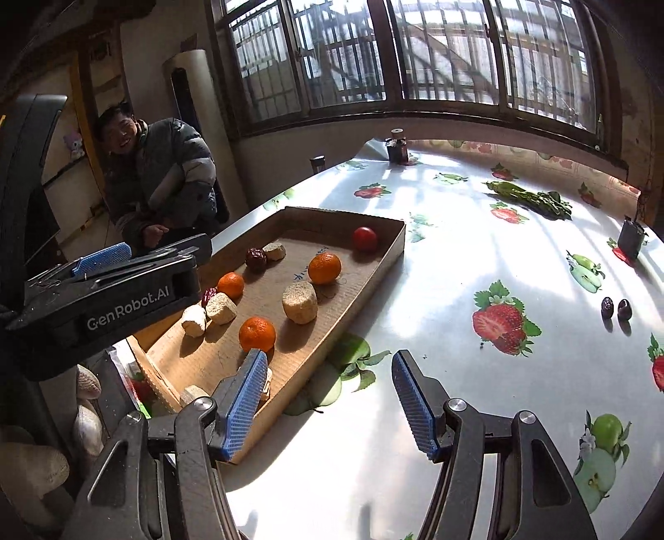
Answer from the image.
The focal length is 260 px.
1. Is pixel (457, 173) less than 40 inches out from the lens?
Yes.
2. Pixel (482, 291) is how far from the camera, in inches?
9.0 inches.
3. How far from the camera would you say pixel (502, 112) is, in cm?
83.3 centimetres.
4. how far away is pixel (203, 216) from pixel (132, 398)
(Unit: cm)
101.6 centimetres.
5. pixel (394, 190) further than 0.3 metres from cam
Yes.
